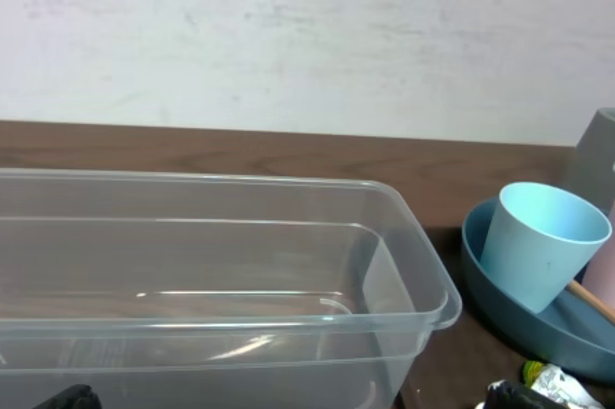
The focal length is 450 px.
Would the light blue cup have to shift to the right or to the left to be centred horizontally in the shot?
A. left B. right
A
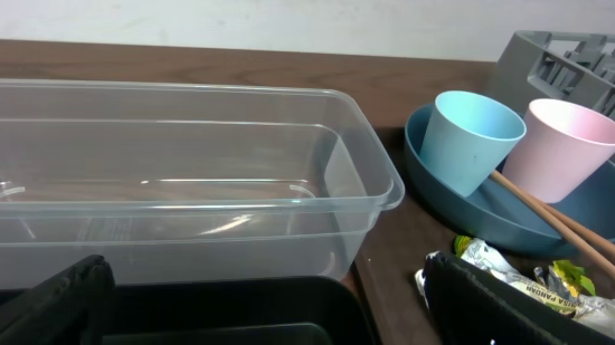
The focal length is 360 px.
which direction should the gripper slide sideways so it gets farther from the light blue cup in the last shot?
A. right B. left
B
